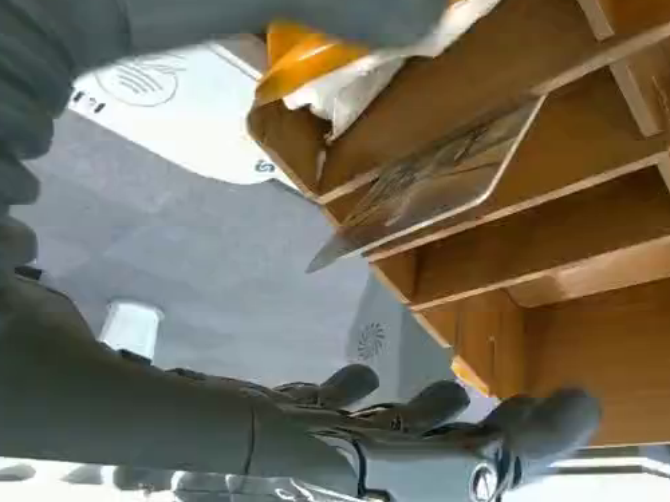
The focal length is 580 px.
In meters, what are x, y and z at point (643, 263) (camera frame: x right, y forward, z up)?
(0.120, 0.210, -0.005)

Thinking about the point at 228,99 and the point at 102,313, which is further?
the point at 102,313

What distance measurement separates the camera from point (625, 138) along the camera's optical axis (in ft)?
0.444

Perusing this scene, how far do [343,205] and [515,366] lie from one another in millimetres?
110

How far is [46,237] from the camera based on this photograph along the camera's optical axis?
2.426 meters

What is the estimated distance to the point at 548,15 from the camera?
0.440 feet

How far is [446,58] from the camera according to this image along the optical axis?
160 mm

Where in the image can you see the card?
(430, 182)

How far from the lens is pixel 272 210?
198.3cm

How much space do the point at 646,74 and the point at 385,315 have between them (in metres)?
1.285

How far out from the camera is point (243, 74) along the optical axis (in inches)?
8.79

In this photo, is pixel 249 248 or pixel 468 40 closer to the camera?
pixel 468 40

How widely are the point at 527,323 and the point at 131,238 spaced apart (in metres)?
2.248

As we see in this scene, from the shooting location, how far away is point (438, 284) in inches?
7.93

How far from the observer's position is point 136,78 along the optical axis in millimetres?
233

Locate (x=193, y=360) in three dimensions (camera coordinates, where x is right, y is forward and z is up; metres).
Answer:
(-0.907, 3.959, -0.727)

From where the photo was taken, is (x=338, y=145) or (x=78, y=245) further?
(x=78, y=245)

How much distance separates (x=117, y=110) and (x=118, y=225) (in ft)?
6.890
